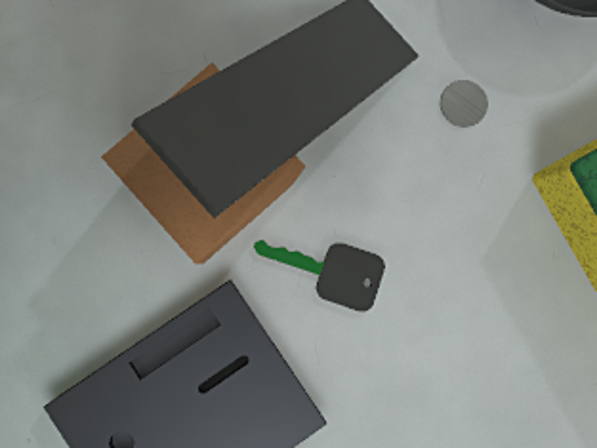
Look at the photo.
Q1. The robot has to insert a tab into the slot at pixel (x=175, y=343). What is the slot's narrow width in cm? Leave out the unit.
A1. 0.9

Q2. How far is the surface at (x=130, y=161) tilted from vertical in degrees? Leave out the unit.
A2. 90

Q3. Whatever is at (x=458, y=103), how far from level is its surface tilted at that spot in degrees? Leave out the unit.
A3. 0

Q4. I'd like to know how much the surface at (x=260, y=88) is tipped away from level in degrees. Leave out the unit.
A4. 34

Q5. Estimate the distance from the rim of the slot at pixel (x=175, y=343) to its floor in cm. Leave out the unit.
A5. 0.5

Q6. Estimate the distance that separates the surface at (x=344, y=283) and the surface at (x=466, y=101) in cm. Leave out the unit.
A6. 10.3

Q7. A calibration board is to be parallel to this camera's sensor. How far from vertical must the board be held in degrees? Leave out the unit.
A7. 83

